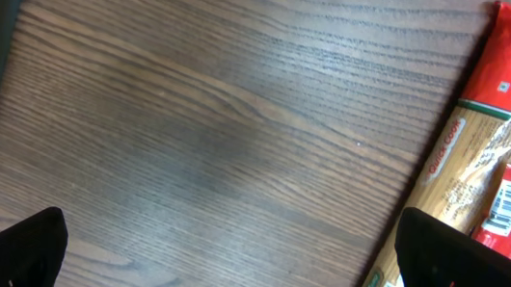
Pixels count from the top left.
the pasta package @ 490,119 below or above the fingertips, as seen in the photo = above
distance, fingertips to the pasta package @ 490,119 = 0.19 metres
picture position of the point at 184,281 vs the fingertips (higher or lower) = lower
